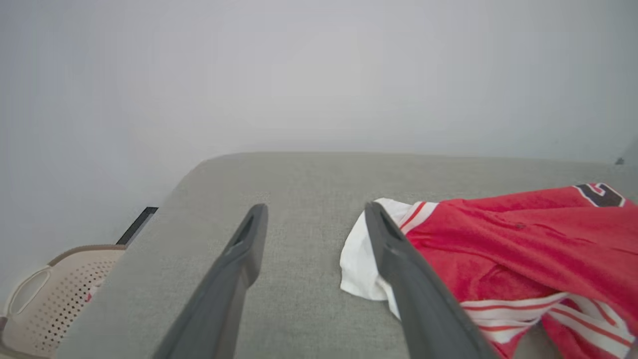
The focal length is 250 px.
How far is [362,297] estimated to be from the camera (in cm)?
23.1

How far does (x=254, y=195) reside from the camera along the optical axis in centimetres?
36.6

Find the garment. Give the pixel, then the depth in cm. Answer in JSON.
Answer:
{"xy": [509, 249], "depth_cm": 19.5}

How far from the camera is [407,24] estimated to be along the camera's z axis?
1.455ft

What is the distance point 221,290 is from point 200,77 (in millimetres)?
566

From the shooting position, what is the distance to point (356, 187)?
0.365m

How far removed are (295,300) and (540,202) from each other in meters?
0.268

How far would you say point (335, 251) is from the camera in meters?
0.273

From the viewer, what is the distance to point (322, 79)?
512mm

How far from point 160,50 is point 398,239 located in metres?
0.611

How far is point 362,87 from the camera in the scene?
0.517m

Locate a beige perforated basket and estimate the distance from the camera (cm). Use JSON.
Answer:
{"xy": [54, 294], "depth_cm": 51.2}

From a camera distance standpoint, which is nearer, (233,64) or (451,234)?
(451,234)

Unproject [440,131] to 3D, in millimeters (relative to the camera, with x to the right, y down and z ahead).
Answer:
(288, -98, 567)

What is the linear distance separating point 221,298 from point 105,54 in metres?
0.682

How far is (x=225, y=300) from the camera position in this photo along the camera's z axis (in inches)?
2.45

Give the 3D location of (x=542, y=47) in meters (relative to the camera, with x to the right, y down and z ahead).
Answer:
(0.437, -0.245, 0.452)

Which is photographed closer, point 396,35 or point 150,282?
point 150,282
